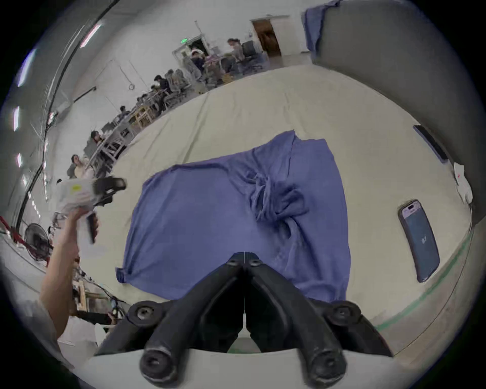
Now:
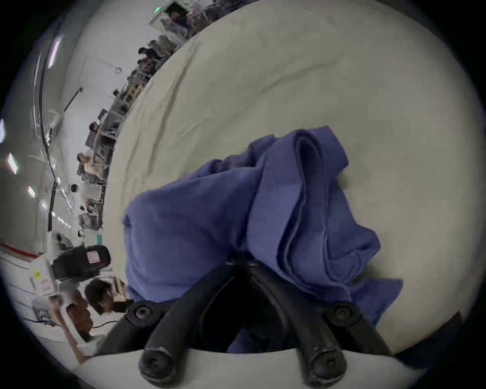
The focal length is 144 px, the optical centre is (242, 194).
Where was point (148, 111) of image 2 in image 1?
[157, 165]
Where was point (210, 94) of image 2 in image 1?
[205, 188]
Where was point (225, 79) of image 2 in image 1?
[215, 181]
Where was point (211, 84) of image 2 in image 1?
[207, 181]
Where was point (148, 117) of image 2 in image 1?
[157, 172]
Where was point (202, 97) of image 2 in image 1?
[200, 188]
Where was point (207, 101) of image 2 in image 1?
[203, 193]
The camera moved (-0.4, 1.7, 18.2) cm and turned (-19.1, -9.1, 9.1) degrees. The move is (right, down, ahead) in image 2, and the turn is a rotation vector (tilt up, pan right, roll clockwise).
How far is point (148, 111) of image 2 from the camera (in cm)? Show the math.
In image 1: (157, 165)
Lens distortion: too large to triangulate
Depth by eye ≈ 34.2 cm
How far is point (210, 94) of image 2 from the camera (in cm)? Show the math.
In image 1: (205, 188)
Lens distortion: too large to triangulate
Depth by eye ≈ 16.8 cm
